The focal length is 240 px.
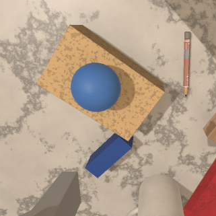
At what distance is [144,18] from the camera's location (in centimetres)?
34.2

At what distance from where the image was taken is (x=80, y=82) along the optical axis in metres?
0.269

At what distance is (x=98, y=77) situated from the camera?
26.5cm

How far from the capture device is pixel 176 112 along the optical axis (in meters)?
0.376

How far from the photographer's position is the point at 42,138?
16.90 inches

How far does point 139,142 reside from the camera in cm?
40.3

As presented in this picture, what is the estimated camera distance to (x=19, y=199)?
478mm
